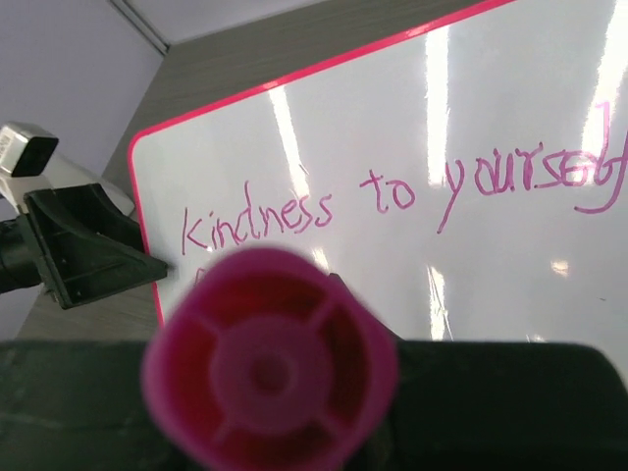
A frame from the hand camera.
Query: What's the camera's distance to pixel 110,56? Tell me briefly.
Result: The range from the camera to pixel 110,56 is 0.791 metres.
Query: Where along the depth axis is pixel 117,234, counting from the camera? Tell me briefly.
Result: The depth of pixel 117,234 is 0.365 metres.
Query: Give the depth of pixel 599,238 relative to the camera. Tell me briefly.
Result: The distance between the lens and pixel 599,238 is 0.201 metres.
